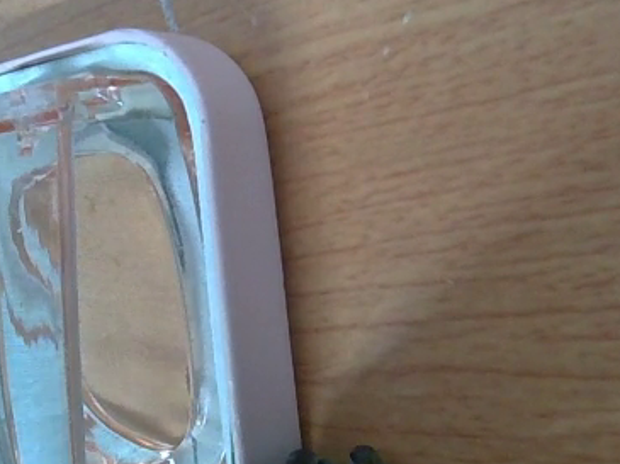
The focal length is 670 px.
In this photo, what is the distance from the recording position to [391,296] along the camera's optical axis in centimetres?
8.9

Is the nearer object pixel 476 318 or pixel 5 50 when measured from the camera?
pixel 476 318

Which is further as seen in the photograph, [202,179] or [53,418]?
[53,418]

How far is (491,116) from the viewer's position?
0.078 metres

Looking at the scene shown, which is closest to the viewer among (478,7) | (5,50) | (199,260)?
(478,7)

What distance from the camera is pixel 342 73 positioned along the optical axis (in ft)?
0.289

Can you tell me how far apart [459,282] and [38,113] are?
6.6 cm

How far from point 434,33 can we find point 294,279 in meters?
0.039

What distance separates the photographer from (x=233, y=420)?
0.286 feet

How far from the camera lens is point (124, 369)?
117 mm

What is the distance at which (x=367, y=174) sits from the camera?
0.289 ft

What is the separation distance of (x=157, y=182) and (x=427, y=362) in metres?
0.050

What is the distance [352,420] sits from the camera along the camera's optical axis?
96mm

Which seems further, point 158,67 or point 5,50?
point 5,50

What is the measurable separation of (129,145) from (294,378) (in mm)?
44

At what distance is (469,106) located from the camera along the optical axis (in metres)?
0.079

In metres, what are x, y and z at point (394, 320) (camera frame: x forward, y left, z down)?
(0.089, -0.011, 0.012)

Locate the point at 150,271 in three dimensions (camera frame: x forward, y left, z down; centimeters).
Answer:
(11.1, 2.7, 0.7)

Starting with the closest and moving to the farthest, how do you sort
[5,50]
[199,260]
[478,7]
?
1. [478,7]
2. [199,260]
3. [5,50]

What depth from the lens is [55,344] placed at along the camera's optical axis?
106 millimetres

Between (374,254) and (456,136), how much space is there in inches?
0.76

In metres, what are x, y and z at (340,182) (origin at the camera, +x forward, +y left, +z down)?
(0.091, -0.004, -0.007)

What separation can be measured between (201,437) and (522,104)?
7.0 centimetres
